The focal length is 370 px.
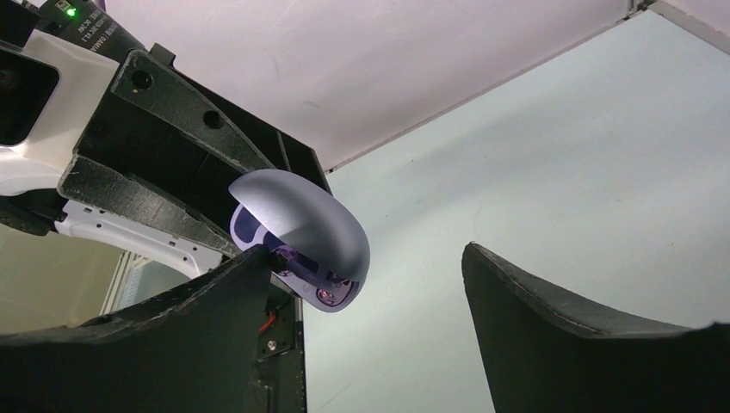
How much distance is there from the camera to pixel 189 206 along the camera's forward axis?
17.3 cm

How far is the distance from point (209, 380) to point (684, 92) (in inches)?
25.83

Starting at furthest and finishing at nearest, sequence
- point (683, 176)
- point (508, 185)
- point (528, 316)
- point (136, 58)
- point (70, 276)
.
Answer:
point (70, 276) → point (508, 185) → point (683, 176) → point (136, 58) → point (528, 316)

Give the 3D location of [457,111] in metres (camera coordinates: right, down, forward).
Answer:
(0.168, -0.182, 0.694)

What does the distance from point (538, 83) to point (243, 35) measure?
0.51 metres

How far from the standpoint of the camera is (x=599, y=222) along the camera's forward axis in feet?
1.50

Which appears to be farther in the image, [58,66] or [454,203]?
[454,203]

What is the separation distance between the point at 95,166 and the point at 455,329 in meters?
0.42

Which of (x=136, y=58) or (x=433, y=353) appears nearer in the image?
(x=136, y=58)

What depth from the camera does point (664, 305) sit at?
0.38 m

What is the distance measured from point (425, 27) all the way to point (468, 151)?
0.23 metres

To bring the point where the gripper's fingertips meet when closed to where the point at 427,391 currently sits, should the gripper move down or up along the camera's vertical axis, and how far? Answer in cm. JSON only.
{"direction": "down", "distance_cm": 20.5}

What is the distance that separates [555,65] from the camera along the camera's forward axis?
64.1 cm

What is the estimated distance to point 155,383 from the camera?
0.07 meters

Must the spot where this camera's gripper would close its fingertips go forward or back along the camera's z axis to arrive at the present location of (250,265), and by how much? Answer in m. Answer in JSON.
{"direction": "back", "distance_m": 0.030}

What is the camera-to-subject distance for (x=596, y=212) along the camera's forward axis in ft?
1.53

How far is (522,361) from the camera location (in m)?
0.09

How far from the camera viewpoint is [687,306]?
0.37 meters

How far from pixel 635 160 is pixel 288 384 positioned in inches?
22.40

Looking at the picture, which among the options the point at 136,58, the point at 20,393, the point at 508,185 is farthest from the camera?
the point at 508,185

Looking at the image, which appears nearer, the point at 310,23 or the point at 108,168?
the point at 108,168

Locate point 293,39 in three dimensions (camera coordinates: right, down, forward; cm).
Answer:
(-12.9, -29.1, 63.3)

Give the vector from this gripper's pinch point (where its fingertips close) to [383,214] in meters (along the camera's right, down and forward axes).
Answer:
(0.027, -0.006, 0.489)

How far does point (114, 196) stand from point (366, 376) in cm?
41.4

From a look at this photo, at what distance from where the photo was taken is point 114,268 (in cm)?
100.0

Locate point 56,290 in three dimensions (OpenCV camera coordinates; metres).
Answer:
(-1.192, 0.314, 1.400)

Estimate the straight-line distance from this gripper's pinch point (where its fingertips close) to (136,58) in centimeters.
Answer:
12.8
